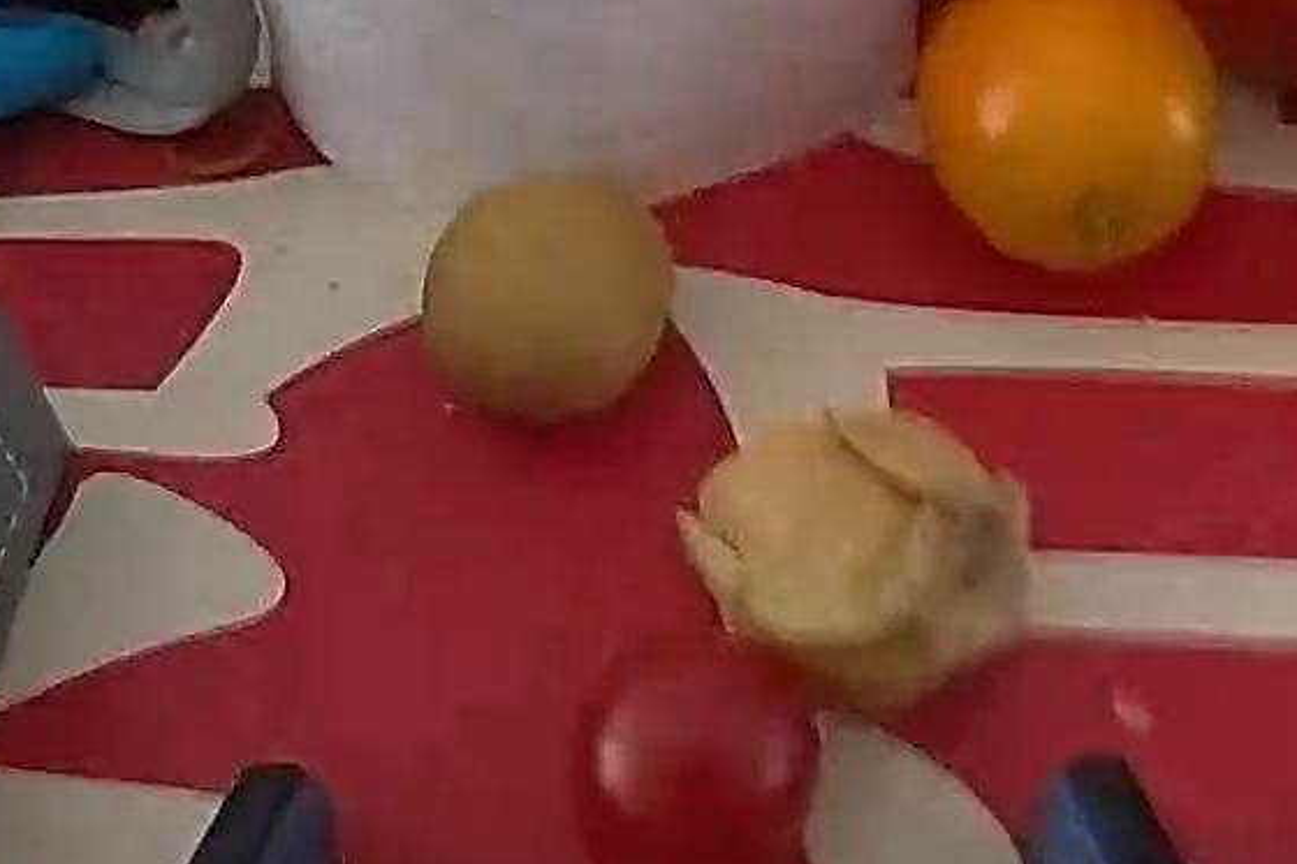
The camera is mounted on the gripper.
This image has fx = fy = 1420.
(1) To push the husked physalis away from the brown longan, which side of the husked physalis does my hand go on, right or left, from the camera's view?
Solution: left
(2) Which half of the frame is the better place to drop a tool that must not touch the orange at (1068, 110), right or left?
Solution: left
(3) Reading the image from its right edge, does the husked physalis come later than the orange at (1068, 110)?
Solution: yes
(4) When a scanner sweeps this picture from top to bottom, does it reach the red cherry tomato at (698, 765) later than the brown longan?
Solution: yes
